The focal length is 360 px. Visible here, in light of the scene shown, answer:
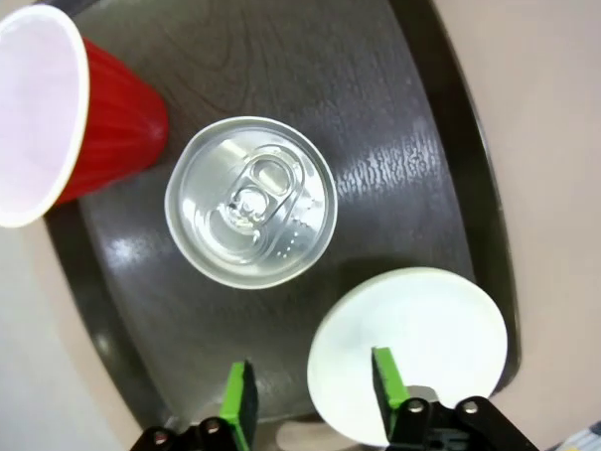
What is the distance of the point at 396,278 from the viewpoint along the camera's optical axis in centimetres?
18.2

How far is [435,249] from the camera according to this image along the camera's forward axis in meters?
0.217

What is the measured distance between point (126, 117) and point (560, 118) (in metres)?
0.297

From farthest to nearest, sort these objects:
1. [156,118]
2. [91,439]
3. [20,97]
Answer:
[91,439]
[156,118]
[20,97]

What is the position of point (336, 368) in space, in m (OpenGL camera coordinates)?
(0.020, -0.080, -0.190)

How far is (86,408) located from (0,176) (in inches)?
9.71

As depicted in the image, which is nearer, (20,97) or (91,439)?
(20,97)

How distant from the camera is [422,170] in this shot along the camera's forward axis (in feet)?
0.682

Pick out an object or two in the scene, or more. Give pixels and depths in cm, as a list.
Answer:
- red cup [41,108]: 15.8 cm
- bowl [418,348]: 18.2 cm

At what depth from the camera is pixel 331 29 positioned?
0.638 ft

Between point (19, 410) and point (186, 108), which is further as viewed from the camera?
point (19, 410)

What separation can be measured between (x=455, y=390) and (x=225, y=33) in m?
0.259

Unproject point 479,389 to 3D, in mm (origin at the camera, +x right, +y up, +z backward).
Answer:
(113, -102, -191)

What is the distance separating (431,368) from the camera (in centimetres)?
18.1

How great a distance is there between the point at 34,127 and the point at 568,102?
37.0cm

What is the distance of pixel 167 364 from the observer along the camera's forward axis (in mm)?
244

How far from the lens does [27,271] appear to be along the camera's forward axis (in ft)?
0.795

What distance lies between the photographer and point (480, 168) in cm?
21.6
